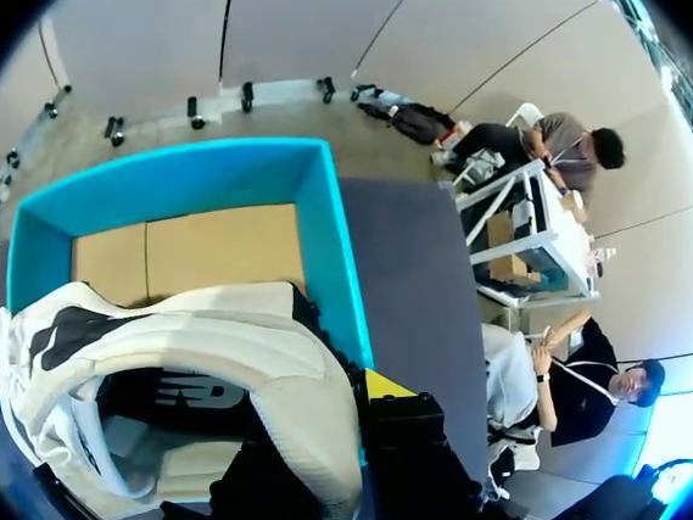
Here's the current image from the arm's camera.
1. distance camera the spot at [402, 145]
157.1 centimetres
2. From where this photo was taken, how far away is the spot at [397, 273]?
39.1 centimetres
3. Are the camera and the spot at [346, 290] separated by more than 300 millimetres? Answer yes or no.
No
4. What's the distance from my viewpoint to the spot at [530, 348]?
82.1 centimetres
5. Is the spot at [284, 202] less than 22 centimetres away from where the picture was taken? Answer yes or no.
No
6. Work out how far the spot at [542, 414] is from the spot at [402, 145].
170.7 centimetres
